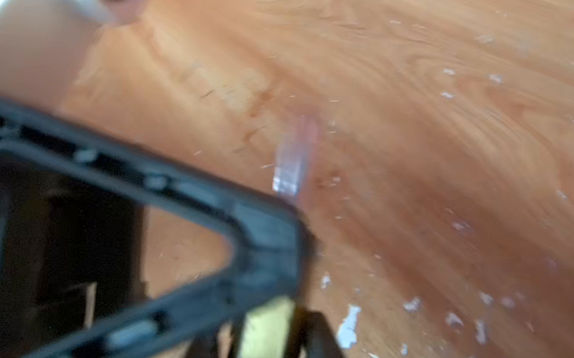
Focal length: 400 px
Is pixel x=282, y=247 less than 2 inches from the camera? No.
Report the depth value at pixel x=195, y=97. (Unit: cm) Roughly 34.9 centimeters.
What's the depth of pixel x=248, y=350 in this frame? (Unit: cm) Roughly 8.7 centimeters.
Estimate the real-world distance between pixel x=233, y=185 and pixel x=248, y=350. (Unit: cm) Roughly 3.1 centimeters.
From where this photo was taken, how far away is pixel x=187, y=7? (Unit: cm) Roughly 43.4 centimeters.
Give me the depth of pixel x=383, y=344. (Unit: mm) Roughly 206 millimeters.
